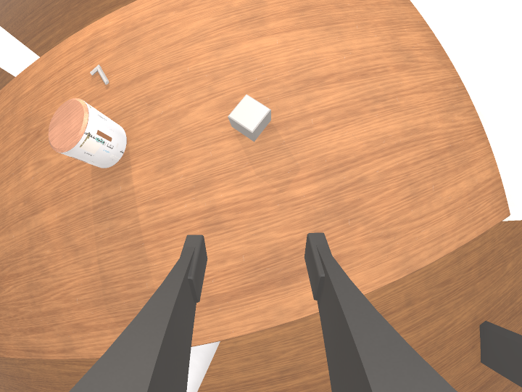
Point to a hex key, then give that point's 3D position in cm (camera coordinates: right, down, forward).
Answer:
[100,73], at (-28.7, -21.9, 38.1)

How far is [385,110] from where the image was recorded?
1.186ft

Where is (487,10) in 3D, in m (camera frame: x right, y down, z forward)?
(0.352, -0.288, 0.230)

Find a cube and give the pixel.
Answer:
(250, 117)

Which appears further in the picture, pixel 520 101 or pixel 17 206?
pixel 17 206

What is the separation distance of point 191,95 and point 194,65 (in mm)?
58

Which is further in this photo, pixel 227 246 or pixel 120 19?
pixel 120 19

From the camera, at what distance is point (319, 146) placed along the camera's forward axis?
0.359 metres

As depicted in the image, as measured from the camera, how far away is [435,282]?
3.403 feet

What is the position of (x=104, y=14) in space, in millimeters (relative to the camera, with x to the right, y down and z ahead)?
(-1058, -1224, 1283)

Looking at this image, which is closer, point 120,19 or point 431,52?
point 431,52

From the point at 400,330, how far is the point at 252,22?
1310 millimetres

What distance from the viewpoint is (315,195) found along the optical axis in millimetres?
352

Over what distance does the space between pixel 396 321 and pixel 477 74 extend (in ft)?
3.589

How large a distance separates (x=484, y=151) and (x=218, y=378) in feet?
4.257

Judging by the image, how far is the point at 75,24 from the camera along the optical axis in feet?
4.241

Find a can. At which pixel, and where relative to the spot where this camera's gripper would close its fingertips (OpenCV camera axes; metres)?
(87, 134), offset (-0.211, -0.094, 0.172)

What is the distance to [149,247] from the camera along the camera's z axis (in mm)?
353

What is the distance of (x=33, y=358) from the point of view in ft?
1.102

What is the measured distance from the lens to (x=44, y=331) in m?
0.342
